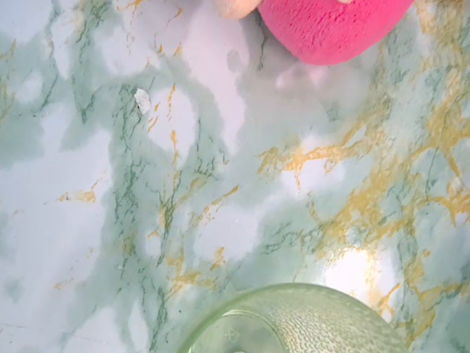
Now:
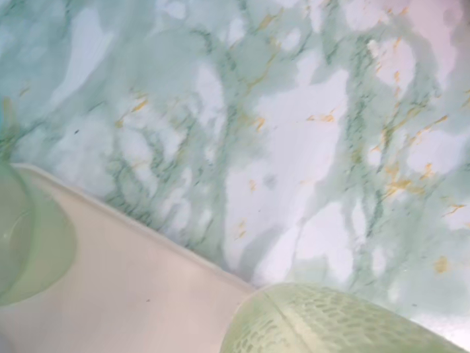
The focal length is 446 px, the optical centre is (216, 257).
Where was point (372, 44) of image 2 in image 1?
[140, 95]
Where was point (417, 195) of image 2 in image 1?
[209, 289]
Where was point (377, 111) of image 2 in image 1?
[152, 184]
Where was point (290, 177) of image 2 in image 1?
[42, 281]
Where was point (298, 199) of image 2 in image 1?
[55, 309]
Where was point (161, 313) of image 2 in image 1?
out of view
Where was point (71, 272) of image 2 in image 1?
out of view
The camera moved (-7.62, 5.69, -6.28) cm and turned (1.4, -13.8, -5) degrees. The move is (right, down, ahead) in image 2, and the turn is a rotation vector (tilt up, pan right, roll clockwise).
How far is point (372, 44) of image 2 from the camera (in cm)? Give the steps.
In image 1: (140, 95)
Lens distortion: small, but non-square pixels can throw off triangulation
Estimated depth ≈ 28.1 cm
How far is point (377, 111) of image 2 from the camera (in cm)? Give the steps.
In image 1: (152, 184)
Lens distortion: small, but non-square pixels can throw off triangulation
Estimated depth ≈ 27.8 cm
